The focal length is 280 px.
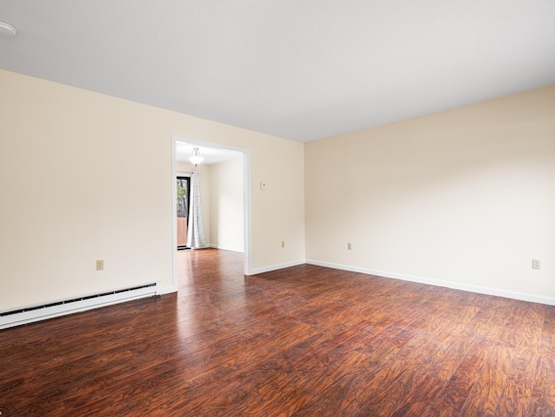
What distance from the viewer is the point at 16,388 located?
1.72 metres

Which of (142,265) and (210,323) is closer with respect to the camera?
(210,323)

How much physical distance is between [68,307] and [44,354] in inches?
33.8

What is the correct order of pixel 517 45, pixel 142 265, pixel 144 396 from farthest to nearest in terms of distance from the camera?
1. pixel 142 265
2. pixel 517 45
3. pixel 144 396

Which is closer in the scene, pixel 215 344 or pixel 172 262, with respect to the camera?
pixel 215 344

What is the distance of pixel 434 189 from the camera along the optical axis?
12.6 ft

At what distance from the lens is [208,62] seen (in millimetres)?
2455

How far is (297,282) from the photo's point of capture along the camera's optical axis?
4092 millimetres

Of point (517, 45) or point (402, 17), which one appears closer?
point (402, 17)

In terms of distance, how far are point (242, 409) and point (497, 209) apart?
3.56 metres

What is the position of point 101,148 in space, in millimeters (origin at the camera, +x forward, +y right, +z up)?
(3134, -1978, 671)

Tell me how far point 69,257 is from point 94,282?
378mm

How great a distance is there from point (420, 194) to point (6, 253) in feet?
15.8

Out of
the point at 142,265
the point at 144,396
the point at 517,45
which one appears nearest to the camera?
the point at 144,396

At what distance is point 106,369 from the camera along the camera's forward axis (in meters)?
1.92

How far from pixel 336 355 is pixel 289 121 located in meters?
3.20

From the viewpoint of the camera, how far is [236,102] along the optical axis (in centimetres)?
336

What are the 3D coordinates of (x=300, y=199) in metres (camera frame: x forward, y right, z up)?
(5.51, 0.47, 0.17)

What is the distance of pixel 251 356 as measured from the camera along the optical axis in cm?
205

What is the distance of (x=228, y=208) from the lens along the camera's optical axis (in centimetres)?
758

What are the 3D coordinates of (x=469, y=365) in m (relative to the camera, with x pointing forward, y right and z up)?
(1.92, 1.34, -1.09)

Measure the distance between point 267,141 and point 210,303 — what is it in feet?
9.55

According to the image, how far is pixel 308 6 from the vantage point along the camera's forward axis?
1.76 metres
